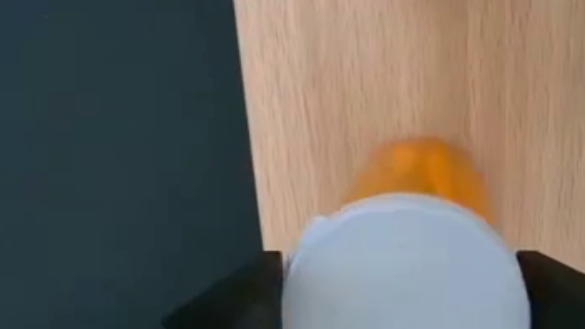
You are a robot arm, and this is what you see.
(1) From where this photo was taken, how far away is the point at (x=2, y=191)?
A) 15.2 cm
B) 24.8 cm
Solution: B
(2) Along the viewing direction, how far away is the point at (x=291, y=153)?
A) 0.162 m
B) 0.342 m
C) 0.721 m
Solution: A
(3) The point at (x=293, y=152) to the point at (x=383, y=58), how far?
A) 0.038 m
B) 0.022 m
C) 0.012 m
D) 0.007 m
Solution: A
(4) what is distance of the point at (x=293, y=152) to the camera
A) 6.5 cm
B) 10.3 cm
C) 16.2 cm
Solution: C
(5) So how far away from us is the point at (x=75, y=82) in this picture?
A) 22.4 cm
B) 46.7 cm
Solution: A
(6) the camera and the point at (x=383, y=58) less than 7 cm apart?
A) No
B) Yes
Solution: A
